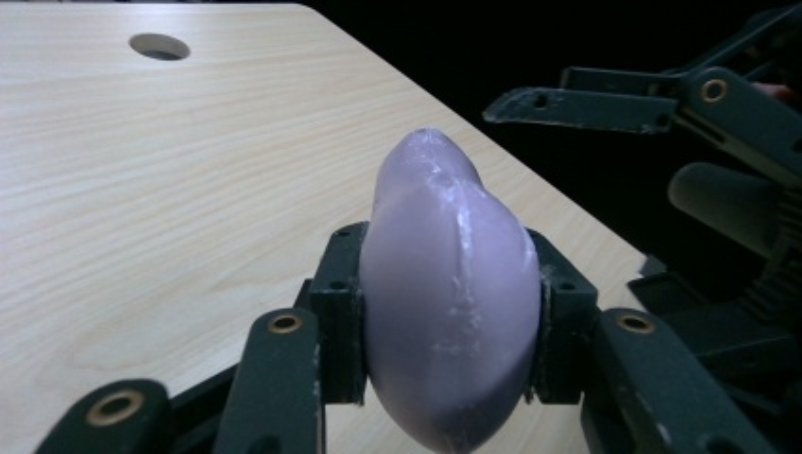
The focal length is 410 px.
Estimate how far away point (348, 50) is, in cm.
54.4
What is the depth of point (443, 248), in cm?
6.6
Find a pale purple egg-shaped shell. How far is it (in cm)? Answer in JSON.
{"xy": [449, 273], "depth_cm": 6.4}
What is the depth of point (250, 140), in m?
0.345
